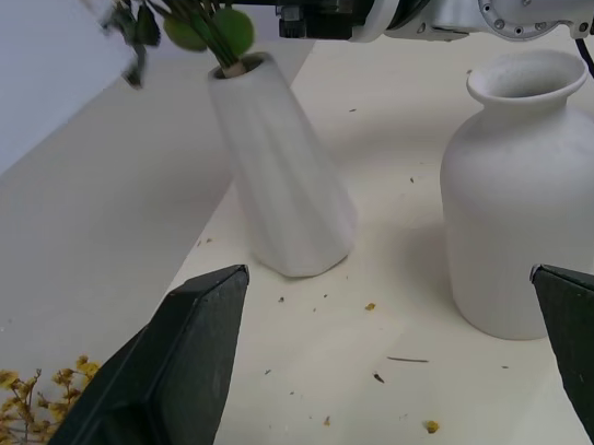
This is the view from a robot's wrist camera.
Edge to edge, how wide is the tall white vase at 298,208? Answer: 2.4 in.
Say the depth of the tall white vase at 298,208. Answer: 11.1 in.
